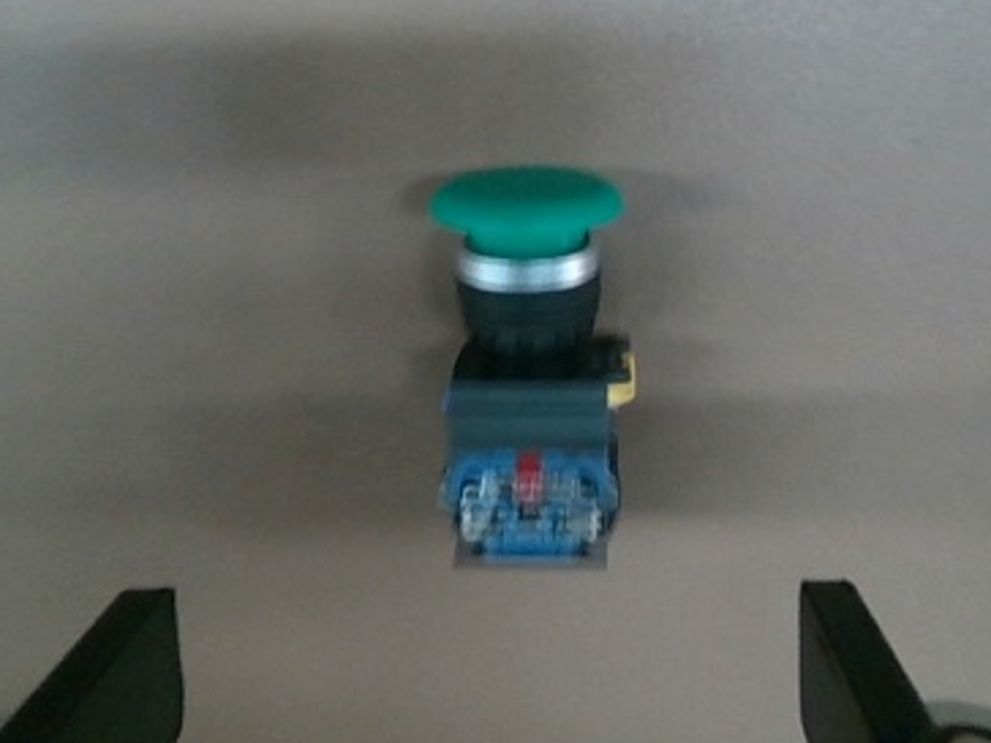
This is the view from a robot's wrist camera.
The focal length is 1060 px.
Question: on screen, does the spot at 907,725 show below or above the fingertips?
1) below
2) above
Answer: 1) below

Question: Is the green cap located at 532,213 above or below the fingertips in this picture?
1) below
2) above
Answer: 2) above

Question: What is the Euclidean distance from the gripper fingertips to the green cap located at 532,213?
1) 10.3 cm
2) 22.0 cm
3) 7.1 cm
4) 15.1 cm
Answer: 3) 7.1 cm

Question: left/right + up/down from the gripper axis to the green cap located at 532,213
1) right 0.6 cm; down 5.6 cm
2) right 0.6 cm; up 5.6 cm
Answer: 2) right 0.6 cm; up 5.6 cm

